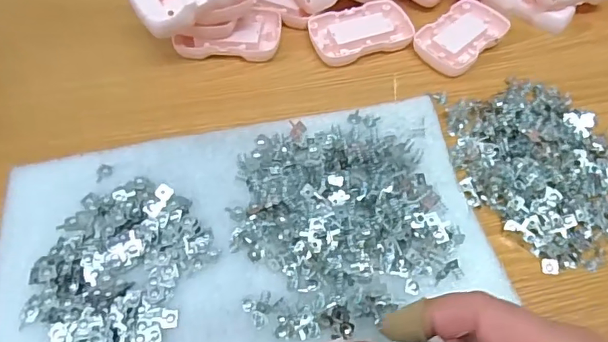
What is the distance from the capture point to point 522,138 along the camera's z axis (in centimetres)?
35.2

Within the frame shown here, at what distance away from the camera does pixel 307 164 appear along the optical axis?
0.349 metres

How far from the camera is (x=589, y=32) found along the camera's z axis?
45.2 cm

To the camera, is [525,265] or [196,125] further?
[196,125]

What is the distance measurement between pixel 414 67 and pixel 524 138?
11.7 cm

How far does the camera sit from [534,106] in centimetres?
38.1

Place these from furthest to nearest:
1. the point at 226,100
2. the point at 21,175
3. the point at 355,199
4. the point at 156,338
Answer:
the point at 226,100 → the point at 21,175 → the point at 355,199 → the point at 156,338

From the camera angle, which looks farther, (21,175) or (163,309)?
(21,175)

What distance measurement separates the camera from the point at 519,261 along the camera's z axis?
32.8cm

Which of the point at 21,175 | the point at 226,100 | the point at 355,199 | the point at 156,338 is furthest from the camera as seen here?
the point at 226,100

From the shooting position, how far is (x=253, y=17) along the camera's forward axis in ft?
1.460

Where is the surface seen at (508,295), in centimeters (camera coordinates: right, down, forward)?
(12.9, 7.8, 30.5)

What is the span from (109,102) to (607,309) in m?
0.398

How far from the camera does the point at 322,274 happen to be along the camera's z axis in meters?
0.310

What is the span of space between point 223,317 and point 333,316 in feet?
0.213

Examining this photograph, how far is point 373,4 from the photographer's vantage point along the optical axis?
450 mm

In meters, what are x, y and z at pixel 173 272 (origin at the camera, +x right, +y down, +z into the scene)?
(-0.079, 0.062, 0.321)

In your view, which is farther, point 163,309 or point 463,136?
point 463,136

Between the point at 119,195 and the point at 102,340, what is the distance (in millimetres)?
94

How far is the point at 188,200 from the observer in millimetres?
348

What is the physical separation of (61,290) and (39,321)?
0.019 meters

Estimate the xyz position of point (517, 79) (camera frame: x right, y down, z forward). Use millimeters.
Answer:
(185, -79, 409)

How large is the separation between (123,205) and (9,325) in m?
0.088
